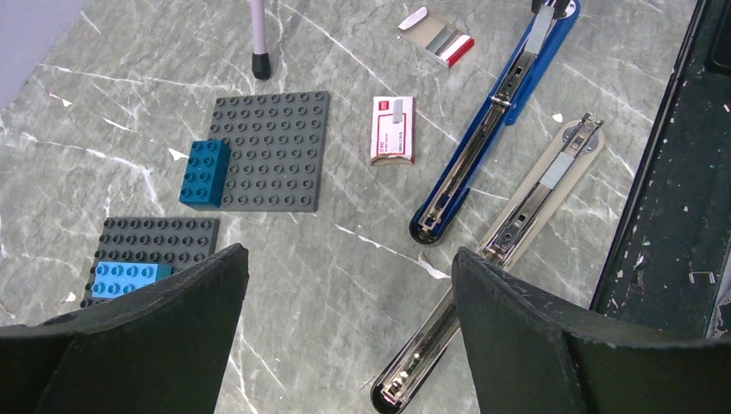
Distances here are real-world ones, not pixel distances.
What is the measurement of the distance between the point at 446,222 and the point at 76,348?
0.866 feet

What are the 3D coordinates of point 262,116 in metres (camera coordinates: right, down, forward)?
(-0.106, -0.096, 0.386)

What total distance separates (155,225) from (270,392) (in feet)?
0.650

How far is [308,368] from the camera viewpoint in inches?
12.10

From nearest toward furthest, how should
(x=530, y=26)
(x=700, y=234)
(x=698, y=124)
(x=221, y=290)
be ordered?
(x=221, y=290) → (x=700, y=234) → (x=698, y=124) → (x=530, y=26)

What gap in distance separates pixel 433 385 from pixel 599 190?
20.8cm

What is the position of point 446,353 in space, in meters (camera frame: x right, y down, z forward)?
(0.065, 0.113, 0.291)

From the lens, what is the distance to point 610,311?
0.276m

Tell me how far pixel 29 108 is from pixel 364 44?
44.0 centimetres

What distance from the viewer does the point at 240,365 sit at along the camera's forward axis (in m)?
0.319

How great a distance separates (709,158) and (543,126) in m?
0.127

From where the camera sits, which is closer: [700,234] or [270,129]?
[700,234]

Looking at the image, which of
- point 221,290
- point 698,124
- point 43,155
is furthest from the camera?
point 43,155

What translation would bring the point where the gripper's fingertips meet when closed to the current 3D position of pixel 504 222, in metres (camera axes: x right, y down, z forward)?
(0.115, -0.008, 0.139)

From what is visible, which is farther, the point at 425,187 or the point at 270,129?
the point at 270,129

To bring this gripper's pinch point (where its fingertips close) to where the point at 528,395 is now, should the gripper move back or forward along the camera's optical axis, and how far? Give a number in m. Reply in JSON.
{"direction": "back", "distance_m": 0.069}

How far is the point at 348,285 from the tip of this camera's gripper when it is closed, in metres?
0.180

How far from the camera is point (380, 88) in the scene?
0.379 metres

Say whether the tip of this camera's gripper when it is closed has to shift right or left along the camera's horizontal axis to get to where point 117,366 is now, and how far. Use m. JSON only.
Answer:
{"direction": "left", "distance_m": 0.042}

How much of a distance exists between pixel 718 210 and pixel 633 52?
158 millimetres

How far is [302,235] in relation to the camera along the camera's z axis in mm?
346

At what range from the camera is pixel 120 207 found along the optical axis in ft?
1.302

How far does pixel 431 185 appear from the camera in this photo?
33.7cm

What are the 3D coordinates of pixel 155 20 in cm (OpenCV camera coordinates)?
(-27.3, -24.7, 48.0)

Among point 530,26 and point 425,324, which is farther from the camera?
point 530,26

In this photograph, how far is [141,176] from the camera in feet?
1.326

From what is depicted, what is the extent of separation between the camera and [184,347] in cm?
9.7
